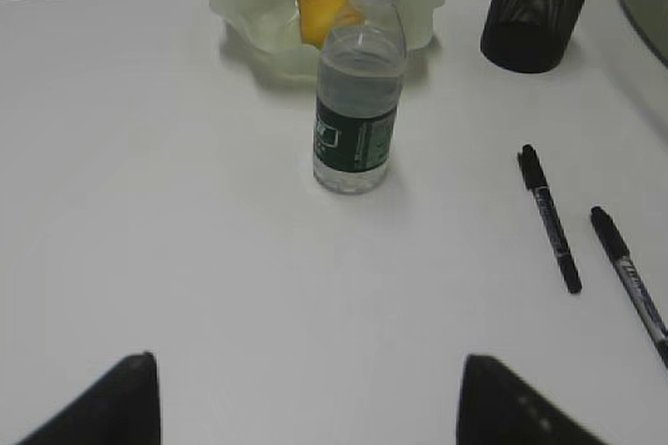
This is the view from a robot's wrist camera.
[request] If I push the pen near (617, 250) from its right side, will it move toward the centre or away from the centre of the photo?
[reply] toward the centre
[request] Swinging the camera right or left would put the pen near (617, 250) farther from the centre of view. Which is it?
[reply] left
